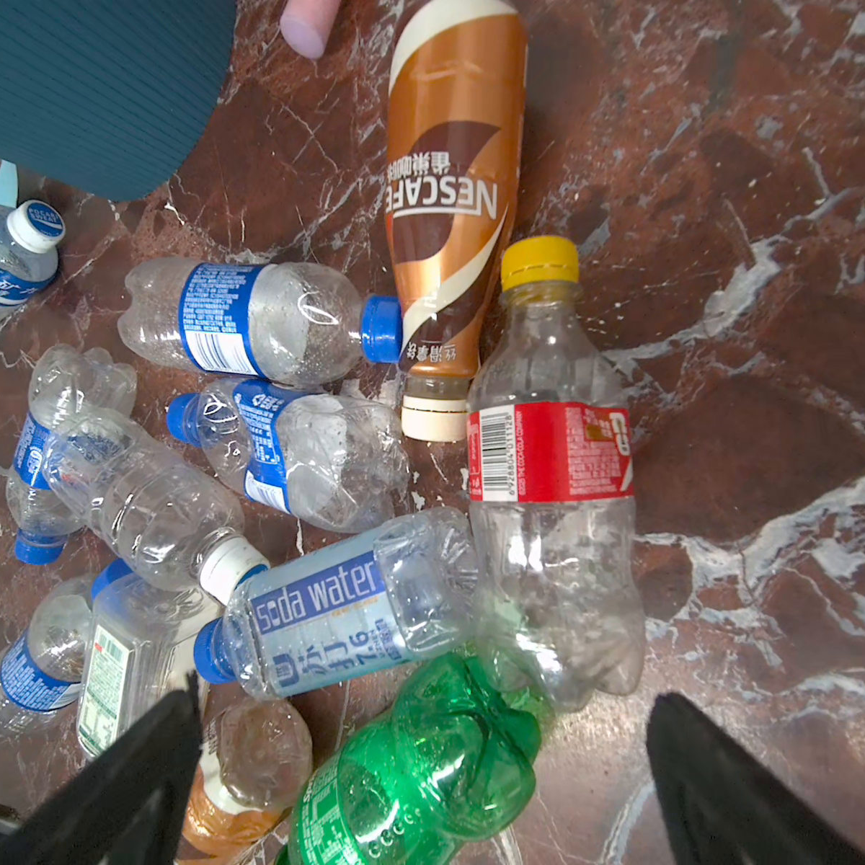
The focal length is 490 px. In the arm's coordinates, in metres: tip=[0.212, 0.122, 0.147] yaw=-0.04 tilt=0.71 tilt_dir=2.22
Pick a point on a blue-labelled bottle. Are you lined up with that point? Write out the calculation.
Blue-labelled bottle: at (360, 608)
Where the gripper would land if lowered vertically: (527, 608)
Gap right in the picture ≈ -0.069 m
Gap up in the picture ≈ -0.008 m
Picture right, in the arm's axes = (cos(yaw), sin(yaw)) = (cos(-0.04), sin(-0.04)) = (0.999, -0.040)
Picture up, in the arm's axes = (-sin(yaw), cos(yaw)) = (0.040, 0.999)
Move = gap right · picture right + gap up · picture up = -0.069 · (0.999, -0.040) + (-0.008) · (0.040, 0.999) = (-0.069, -0.005) m
Goal = tip + move = (0.212, 0.122) + (-0.069, -0.005) = (0.143, 0.117) m
Length of the move = √((-0.069)² + (-0.005)²) = 0.069 m
Lined up (within 0.02 m)? 0.069 ≥ 0.02, so no
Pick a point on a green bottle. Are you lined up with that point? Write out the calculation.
Green bottle: at (428, 782)
Where the gripper would land if lowered vertically: (527, 608)
Gap right in the picture ≈ -0.039 m
Gap up in the picture ≈ -0.063 m
Picture right, in the arm's axes = (cos(yaw), sin(yaw)) = (cos(-0.04), sin(-0.04)) = (0.999, -0.040)
Picture up, in the arm's axes = (-sin(yaw), cos(yaw)) = (0.040, 0.999)
Move = gap right · picture right + gap up · picture up = -0.039 · (0.999, -0.040) + (-0.063) · (0.040, 0.999) = (-0.041, -0.061) m
Goal = tip + move = (0.212, 0.122) + (-0.041, -0.061) = (0.171, 0.061) m
Length of the move = √((-0.041)² + (-0.061)²) = 0.073 m
Lined up (within 0.02 m)? 0.073 ≥ 0.02, so no
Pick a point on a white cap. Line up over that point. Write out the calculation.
White cap: at (34, 223)
Where the gripper would land if lowered vertically: (527, 608)
Gap right in the picture ≈ -0.371 m
Gap up in the picture ≈ 0.217 m
Picture right, in the arm's axes = (cos(yaw), sin(yaw)) = (cos(-0.04), sin(-0.04)) = (0.999, -0.040)
Picture up, in the arm's axes = (-sin(yaw), cos(yaw)) = (0.040, 0.999)
Move = gap right · picture right + gap up · picture up = -0.371 · (0.999, -0.040) + 0.217 · (0.040, 0.999) = (-0.362, 0.232) m
Goal = tip + move = (0.212, 0.122) + (-0.362, 0.232) = (-0.150, 0.354) m
Length of the move = √((-0.362)² + 0.232²) = 0.430 m
Already lined up (within 0.02 m)? 0.430 ≥ 0.02, so no
